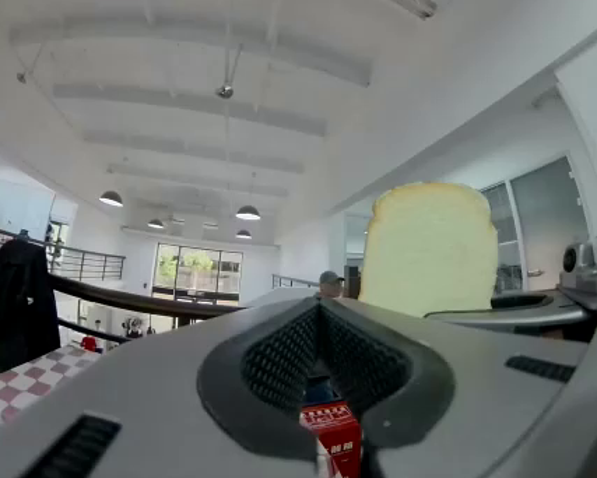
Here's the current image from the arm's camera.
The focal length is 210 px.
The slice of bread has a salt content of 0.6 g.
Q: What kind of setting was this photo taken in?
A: A large, white indoor room with a high ceiling
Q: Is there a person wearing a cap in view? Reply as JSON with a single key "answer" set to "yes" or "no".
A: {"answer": "yes"}
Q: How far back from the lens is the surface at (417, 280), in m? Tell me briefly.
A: That's 0.14m.
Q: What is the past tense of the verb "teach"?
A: Taught
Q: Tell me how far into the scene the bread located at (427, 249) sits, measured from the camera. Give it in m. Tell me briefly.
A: Approximately 0.14m.
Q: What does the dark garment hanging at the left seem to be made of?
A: Fabric
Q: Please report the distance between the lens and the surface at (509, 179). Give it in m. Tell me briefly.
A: 2.28m.
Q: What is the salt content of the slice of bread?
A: 0.6 g
